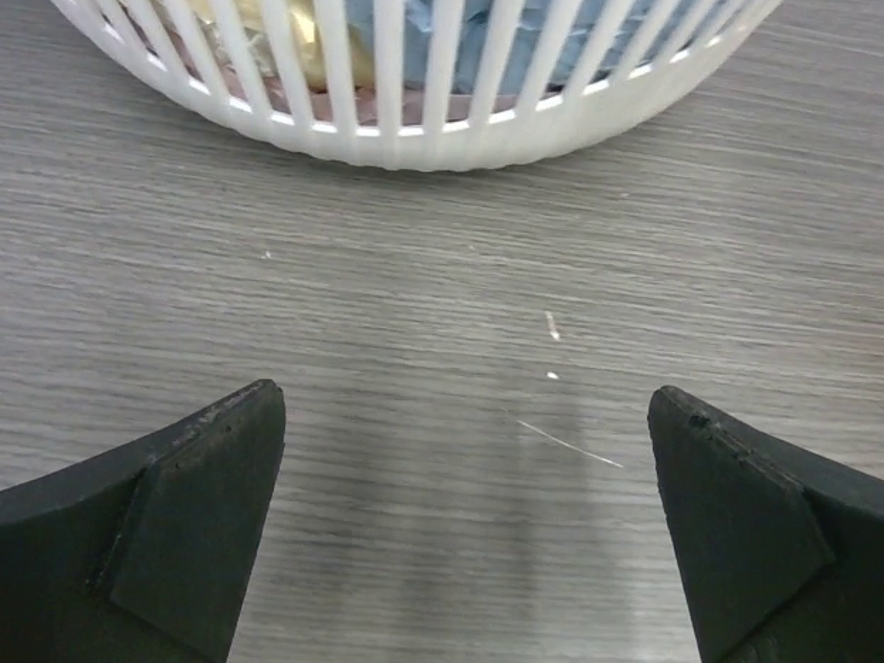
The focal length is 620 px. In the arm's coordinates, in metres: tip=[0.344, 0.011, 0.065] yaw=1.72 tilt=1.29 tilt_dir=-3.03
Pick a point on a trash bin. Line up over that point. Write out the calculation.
Trash bin: pixel (390, 74)
Spot straight below the gripper: (449, 446)
Offset right in the picture ≈ -0.022 m
Offset up in the picture ≈ 0.071 m
Picture right, in the arm's axes = (cos(yaw), sin(yaw)) = (cos(1.72), sin(1.72)) = (-0.149, 0.989)
Picture up, in the arm's axes = (-sin(yaw), cos(yaw)) = (-0.989, -0.149)
Move = offset right * picture right + offset up * picture up = -0.022 * (-0.149, 0.989) + 0.071 * (-0.989, -0.149) = (-0.067, -0.032) m
Goal = tip + move = (0.344, 0.011) + (-0.067, -0.032) = (0.277, -0.021) m
Length of the move = sqrt((-0.067)^2 + (-0.032)^2) = 0.074 m
Lined up before the move (within 0.02 m)? 0.074 >= 0.02, so no
